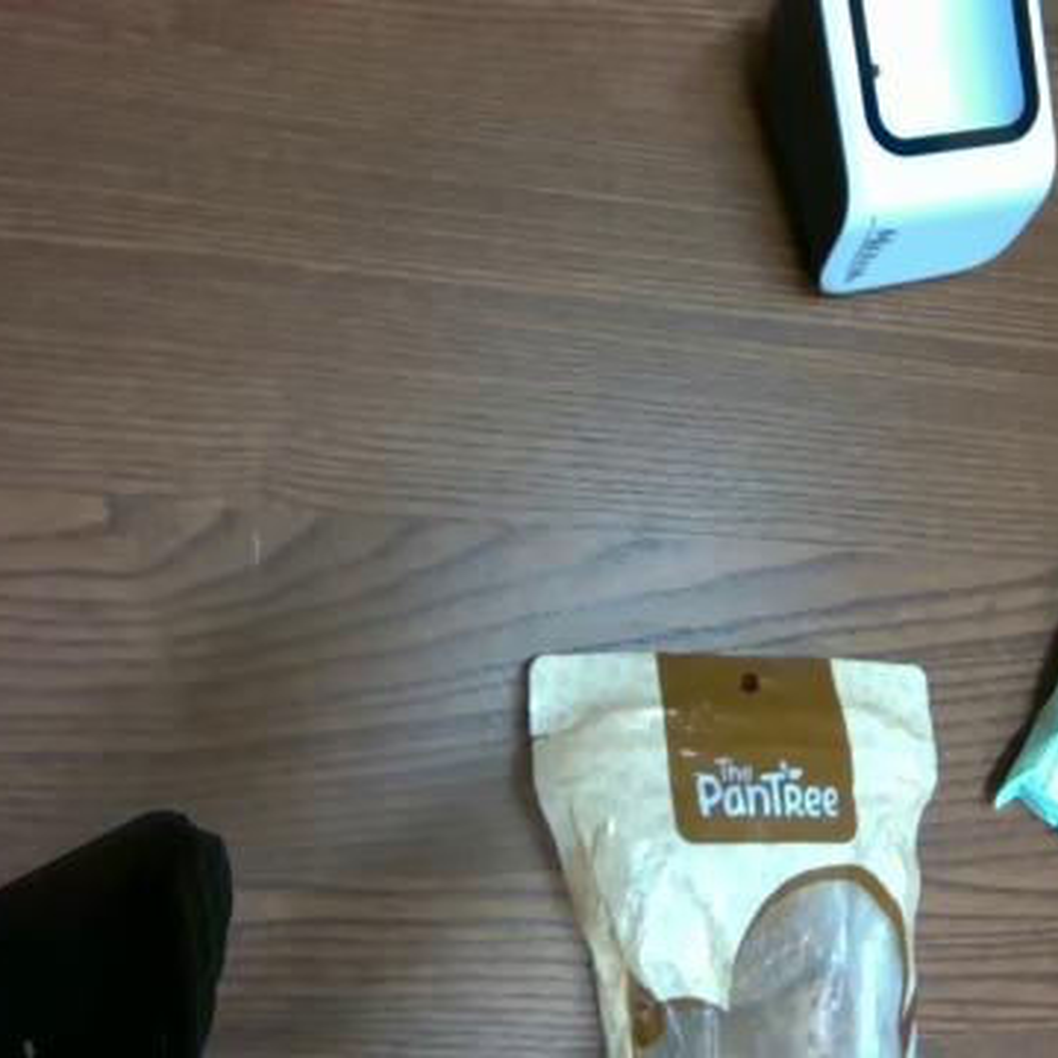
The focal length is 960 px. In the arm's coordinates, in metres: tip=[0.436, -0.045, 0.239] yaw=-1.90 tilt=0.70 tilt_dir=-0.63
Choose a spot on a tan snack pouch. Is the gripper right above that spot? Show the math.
Tan snack pouch: at (736, 768)
Going straight down, the gripper lands at: (489, 770)
Offset right in the image ≈ 0.078 m
Offset up in the image ≈ 0.001 m
Image right, in the arm's axes = (cos(yaw), sin(yaw)) = (cos(-1.90), sin(-1.90)) = (-0.323, -0.946)
Image up, in the arm's axes = (-sin(yaw), cos(yaw)) = (0.946, -0.323)
Move = offset right × image right + offset up × image up = 0.078 × (-0.323, -0.946) + 0.001 × (0.946, -0.323) = (-0.024, -0.074) m
Target = tip + move = (0.436, -0.045) + (-0.024, -0.074) = (0.412, -0.119) m
Length of the move = √((-0.024)² + (-0.074)²) = 0.078 m
Lined up (within 0.02 m)? 0.078 ≥ 0.02, so no
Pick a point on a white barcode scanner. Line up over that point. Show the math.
White barcode scanner: at (906, 77)
Going straight down, the gripper lands at: (489, 770)
Offset right in the image ≈ 0.126 m
Offset up in the image ≈ 0.237 m
Image right, in the arm's axes = (cos(yaw), sin(yaw)) = (cos(-1.90), sin(-1.90)) = (-0.323, -0.946)
Image up, in the arm's axes = (-sin(yaw), cos(yaw)) = (0.946, -0.323)
Move = offset right × image right + offset up × image up = 0.126 × (-0.323, -0.946) + 0.237 × (0.946, -0.323) = (0.184, -0.196) m
Target = tip + move = (0.436, -0.045) + (0.184, -0.196) = (0.620, -0.241) m
Length of the move = √(0.184² + (-0.196)²) = 0.269 m
Lined up already (within 0.02 m)? 0.269 ≥ 0.02, so no
